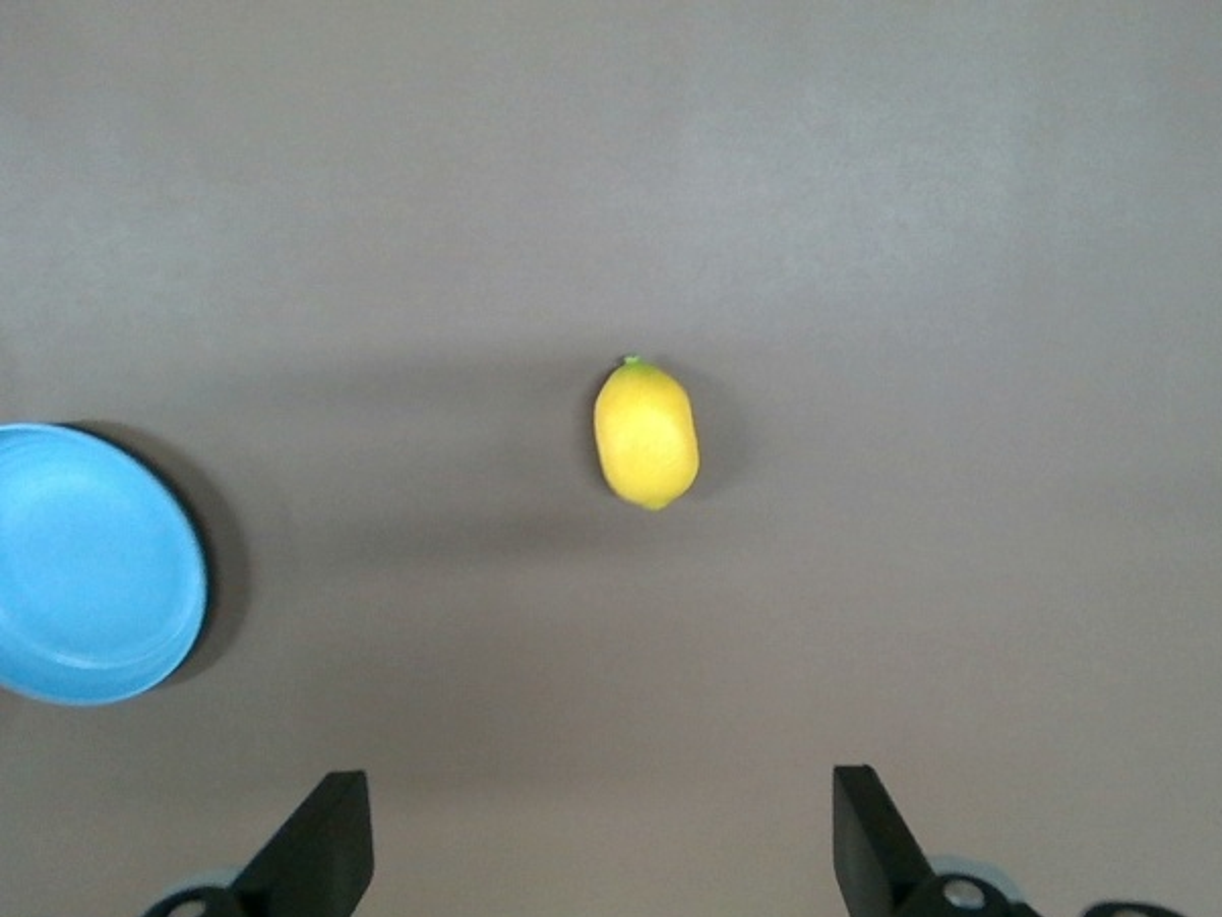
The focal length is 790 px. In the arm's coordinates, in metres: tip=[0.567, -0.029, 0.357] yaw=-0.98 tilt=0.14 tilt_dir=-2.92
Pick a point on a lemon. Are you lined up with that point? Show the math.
Lemon: pixel (647, 452)
Going straight down, the gripper lands at: (658, 466)
Gap right in the picture ≈ -0.005 m
Gap up in the picture ≈ 0.008 m
Picture right, in the arm's axes = (cos(yaw), sin(yaw)) = (cos(-0.98), sin(-0.98)) = (0.557, -0.830)
Picture up, in the arm's axes = (-sin(yaw), cos(yaw)) = (0.830, 0.557)
Move = gap right · picture right + gap up · picture up = -0.005 · (0.557, -0.830) + 0.008 · (0.830, 0.557) = (0.004, 0.009) m
Goal = tip + move = (0.567, -0.029) + (0.004, 0.009) = (0.571, -0.020) m
Length of the move = √(0.004² + 0.009²) = 0.010 m
Lined up (within 0.02 m)? 0.010 < 0.02, so yes
